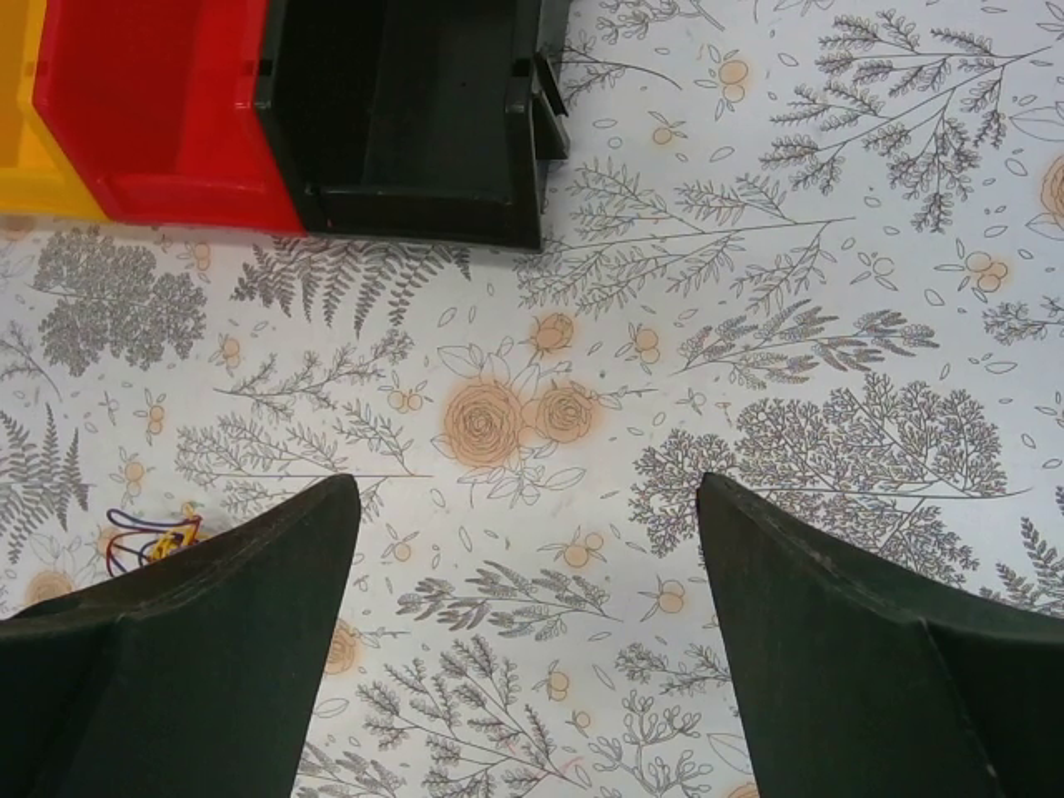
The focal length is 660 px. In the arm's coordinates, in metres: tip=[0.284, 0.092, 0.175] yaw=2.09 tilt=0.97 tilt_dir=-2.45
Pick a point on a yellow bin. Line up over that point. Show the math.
Yellow bin: pixel (39, 178)
Going straight down, the gripper lands at: (619, 473)
Offset right in the picture ~ -0.297 m
Offset up in the picture ~ 0.155 m
Picture right, in the arm's axes = (cos(yaw), sin(yaw)) = (cos(2.09), sin(2.09)) = (-0.496, 0.868)
Picture up, in the arm's axes = (-sin(yaw), cos(yaw)) = (-0.868, -0.496)
Move = offset right * picture right + offset up * picture up = -0.297 * (-0.496, 0.868) + 0.155 * (-0.868, -0.496) = (0.013, -0.335) m
Goal = tip + move = (0.284, 0.092) + (0.013, -0.335) = (0.297, -0.243) m
Distance to move = sqrt(0.013**2 + (-0.335)**2) = 0.335 m
Lined up to begin with (within 0.02 m)? 0.335 >= 0.02, so no
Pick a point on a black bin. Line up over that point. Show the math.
Black bin: pixel (408, 112)
Going straight down, the gripper lands at: (619, 473)
Offset right in the picture ~ -0.106 m
Offset up in the picture ~ 0.187 m
Picture right, in the arm's axes = (cos(yaw), sin(yaw)) = (cos(2.09), sin(2.09)) = (-0.496, 0.868)
Picture up, in the arm's axes = (-sin(yaw), cos(yaw)) = (-0.868, -0.496)
Move = offset right * picture right + offset up * picture up = -0.106 * (-0.496, 0.868) + 0.187 * (-0.868, -0.496) = (-0.110, -0.185) m
Goal = tip + move = (0.284, 0.092) + (-0.110, -0.185) = (0.174, -0.093) m
Distance to move = sqrt((-0.110)**2 + (-0.185)**2) = 0.215 m
Lined up to begin with (within 0.02 m)? 0.215 >= 0.02, so no
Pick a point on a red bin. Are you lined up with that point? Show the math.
Red bin: pixel (145, 82)
Going straight down, the gripper lands at: (619, 473)
Offset right in the picture ~ -0.247 m
Offset up in the picture ~ 0.209 m
Picture right, in the arm's axes = (cos(yaw), sin(yaw)) = (cos(2.09), sin(2.09)) = (-0.496, 0.868)
Picture up, in the arm's axes = (-sin(yaw), cos(yaw)) = (-0.868, -0.496)
Move = offset right * picture right + offset up * picture up = -0.247 * (-0.496, 0.868) + 0.209 * (-0.868, -0.496) = (-0.059, -0.318) m
Goal = tip + move = (0.284, 0.092) + (-0.059, -0.318) = (0.225, -0.226) m
Distance to move = sqrt((-0.059)**2 + (-0.318)**2) = 0.323 m
Lined up (within 0.02 m)? 0.323 >= 0.02, so no
